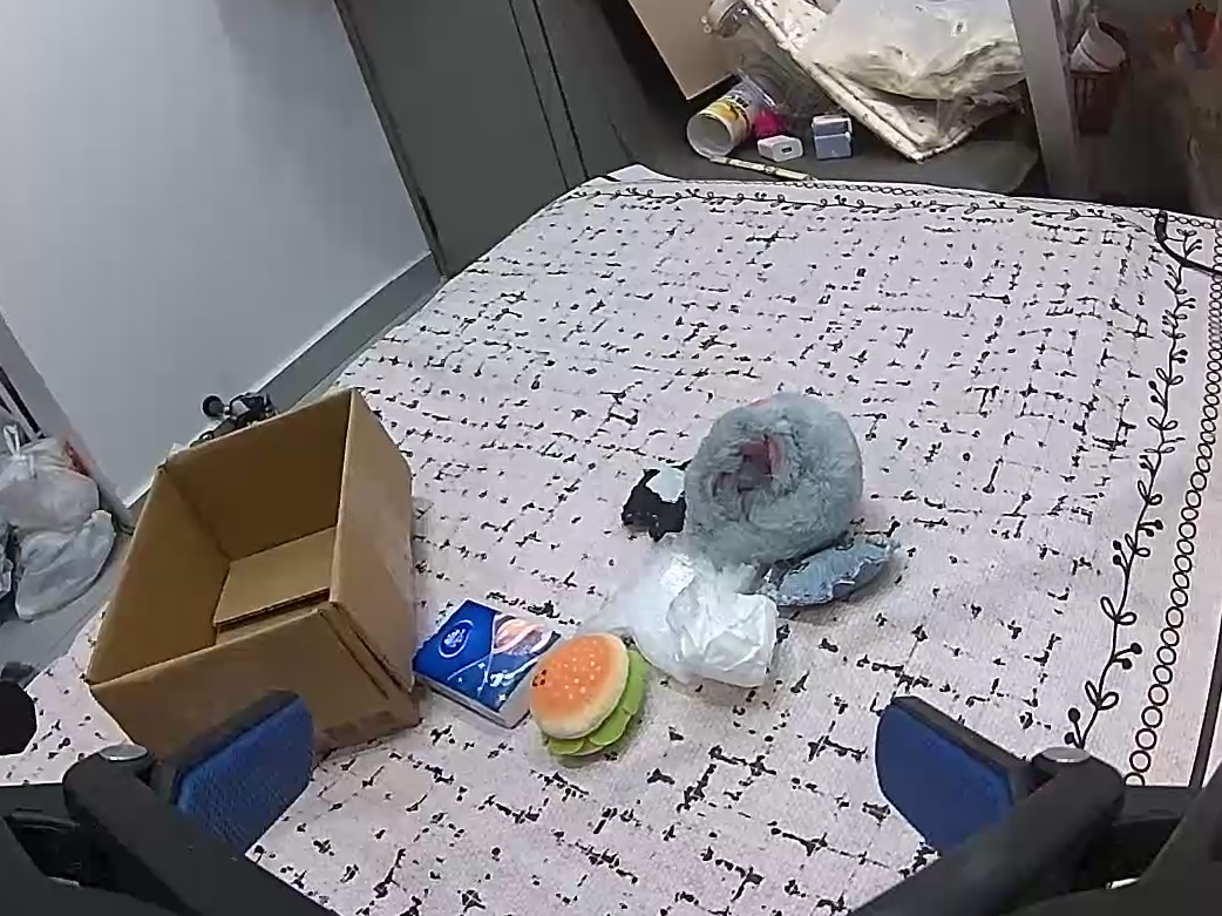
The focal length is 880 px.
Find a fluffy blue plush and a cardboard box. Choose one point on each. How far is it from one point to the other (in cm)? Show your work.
Fluffy blue plush: pixel (773, 481), depth ≈ 39.5 cm
Cardboard box: pixel (264, 576), depth ≈ 56.0 cm
Difference across the image ≈ 31.0 cm
Depth difference = 56.0 - 39.5 = 16.5 cm
Straight-line distance = sqrt(difference across the image^2 + depth difference^2) = sqrt(31.0^2 + 16.5^2) = 35.1 cm
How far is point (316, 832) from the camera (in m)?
0.388
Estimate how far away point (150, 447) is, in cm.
151.1
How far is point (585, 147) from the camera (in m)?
1.524
